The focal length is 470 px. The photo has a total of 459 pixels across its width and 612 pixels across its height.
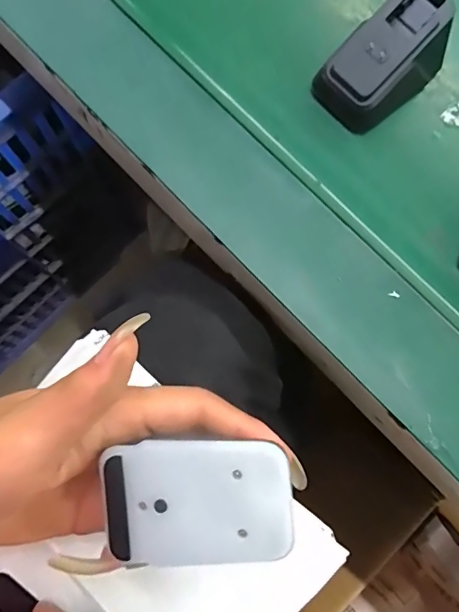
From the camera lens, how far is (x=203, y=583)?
0.231m

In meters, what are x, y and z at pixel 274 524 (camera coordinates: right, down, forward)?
(0.016, 0.077, 0.165)

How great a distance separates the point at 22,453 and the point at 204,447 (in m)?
0.061

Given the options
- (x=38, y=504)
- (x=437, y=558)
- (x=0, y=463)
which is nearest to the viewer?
(x=0, y=463)

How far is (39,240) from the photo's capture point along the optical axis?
0.539 metres

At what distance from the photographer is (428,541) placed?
2.012ft

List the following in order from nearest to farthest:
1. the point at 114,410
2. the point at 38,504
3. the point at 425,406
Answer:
the point at 114,410 < the point at 38,504 < the point at 425,406

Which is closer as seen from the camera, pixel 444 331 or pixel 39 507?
pixel 39 507

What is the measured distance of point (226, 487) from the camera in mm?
168

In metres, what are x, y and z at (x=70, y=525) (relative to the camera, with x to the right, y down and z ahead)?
(-0.071, 0.098, 0.209)

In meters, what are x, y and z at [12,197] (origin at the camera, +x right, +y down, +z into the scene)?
(-0.216, -0.108, 0.468)

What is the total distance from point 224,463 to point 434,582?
1.947ft

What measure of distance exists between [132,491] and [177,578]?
88 mm

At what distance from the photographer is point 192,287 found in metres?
0.260

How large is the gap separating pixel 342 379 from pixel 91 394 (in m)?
0.144

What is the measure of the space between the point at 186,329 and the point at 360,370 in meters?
0.092

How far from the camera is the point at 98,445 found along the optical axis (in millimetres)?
177

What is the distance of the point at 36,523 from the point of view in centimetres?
20.1

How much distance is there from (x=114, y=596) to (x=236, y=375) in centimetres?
12.3

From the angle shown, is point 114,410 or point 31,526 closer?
point 114,410

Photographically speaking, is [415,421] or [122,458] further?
[415,421]

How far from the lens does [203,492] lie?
0.169 m

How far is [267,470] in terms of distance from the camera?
0.164 m
